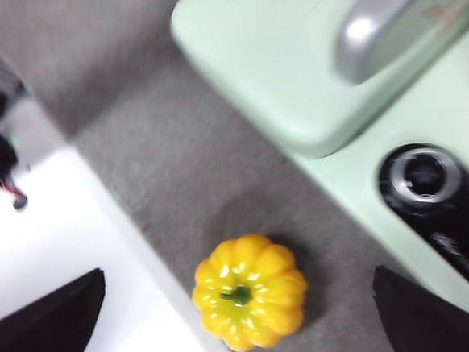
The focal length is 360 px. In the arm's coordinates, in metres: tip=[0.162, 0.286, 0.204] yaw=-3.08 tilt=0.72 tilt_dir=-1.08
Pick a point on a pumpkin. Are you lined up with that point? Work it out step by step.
Pumpkin: pixel (250, 292)
Where the gripper would land if it went straight down: (308, 287)
Error right in the image ≈ -0.036 m
Error up in the image ≈ -0.005 m
Image right, in the arm's axes = (cos(yaw), sin(yaw)) = (cos(-3.08), sin(-3.08)) = (-0.998, -0.062)
Image up, in the arm's axes = (-sin(yaw), cos(yaw)) = (0.062, -0.998)
Move = error right * image right + error up * image up = -0.036 * (-0.998, -0.062) + (-0.005) * (0.062, -0.998) = (0.036, 0.007) m
Target = tip + move = (0.162, 0.286) + (0.036, 0.007) = (0.198, 0.293) m
Distance to move = sqrt(0.036^2 + 0.007^2) = 0.037 m
Lined up (within 0.02 m)? 0.037 >= 0.02, so no
